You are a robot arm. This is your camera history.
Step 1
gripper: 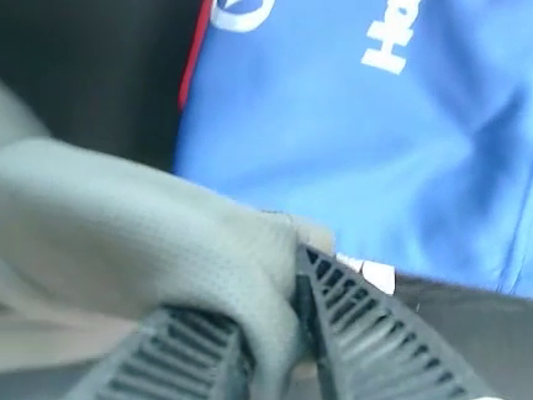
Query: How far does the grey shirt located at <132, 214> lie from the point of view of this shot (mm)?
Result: From the lens, the grey shirt located at <132, 214> is about 110 mm away.
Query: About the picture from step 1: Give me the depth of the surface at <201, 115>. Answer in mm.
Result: The surface at <201, 115> is at a depth of 236 mm.
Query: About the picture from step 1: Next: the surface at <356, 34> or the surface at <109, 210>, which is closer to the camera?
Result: In the depth comparison of the surface at <356, 34> and the surface at <109, 210>, the closer one is the surface at <109, 210>.
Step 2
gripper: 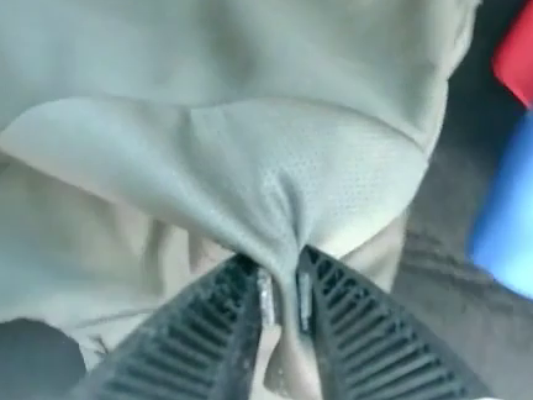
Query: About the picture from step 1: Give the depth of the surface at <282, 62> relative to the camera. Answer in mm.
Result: The camera sees the surface at <282, 62> at a depth of 237 mm.
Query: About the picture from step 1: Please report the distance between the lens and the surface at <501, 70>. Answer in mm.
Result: From where the picture was taken, the surface at <501, 70> is about 235 mm away.
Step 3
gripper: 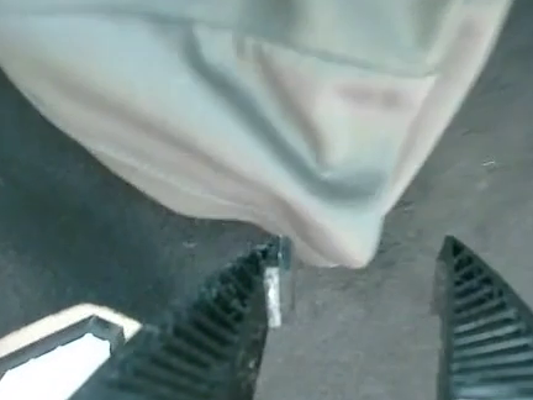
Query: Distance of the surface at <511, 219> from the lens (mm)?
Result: The depth of the surface at <511, 219> is 197 mm.
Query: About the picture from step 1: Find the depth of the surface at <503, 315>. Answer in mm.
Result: The distance between the lens and the surface at <503, 315> is 307 mm.
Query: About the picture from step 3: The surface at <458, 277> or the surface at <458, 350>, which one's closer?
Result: Looking at the surface at <458, 350> and the surface at <458, 277>, what sits nearer the lens is the surface at <458, 350>.
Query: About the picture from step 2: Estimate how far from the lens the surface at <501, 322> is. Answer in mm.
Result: The depth of the surface at <501, 322> is 243 mm.
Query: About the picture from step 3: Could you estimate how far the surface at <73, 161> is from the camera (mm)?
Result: Relative to the camera, the surface at <73, 161> sits at a depth of 209 mm.
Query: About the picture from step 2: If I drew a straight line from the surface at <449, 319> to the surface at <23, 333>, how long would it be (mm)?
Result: distance from the surface at <449, 319> to the surface at <23, 333> is roughly 186 mm
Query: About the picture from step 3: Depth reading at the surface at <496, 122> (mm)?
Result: The distance from the camera to the surface at <496, 122> is 180 mm.
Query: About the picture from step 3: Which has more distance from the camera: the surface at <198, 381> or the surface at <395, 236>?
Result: Ranking the surface at <395, 236> and the surface at <198, 381> by depth, the farther comes out as the surface at <395, 236>.
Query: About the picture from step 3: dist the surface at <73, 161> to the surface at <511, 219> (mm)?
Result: The surface at <511, 219> lies at a distance from the surface at <73, 161> of about 160 mm.
